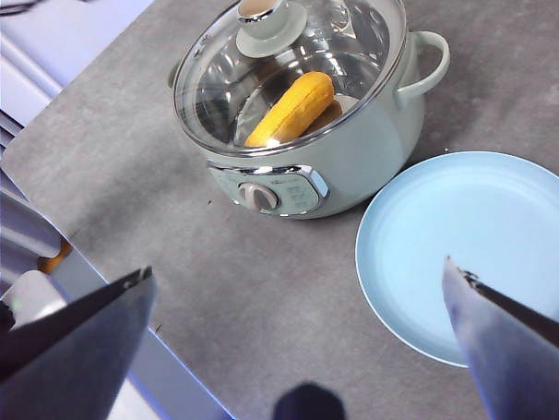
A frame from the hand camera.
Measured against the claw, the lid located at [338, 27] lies right.
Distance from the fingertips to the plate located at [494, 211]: 315 millimetres.
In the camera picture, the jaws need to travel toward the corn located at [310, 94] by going up.
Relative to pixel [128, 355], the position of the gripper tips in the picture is higher.
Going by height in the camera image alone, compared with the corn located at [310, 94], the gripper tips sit lower.
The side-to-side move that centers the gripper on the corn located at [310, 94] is 9 millimetres right.
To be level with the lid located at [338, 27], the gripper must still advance 382 millimetres.
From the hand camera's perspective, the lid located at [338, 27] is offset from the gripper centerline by 81 millimetres up.
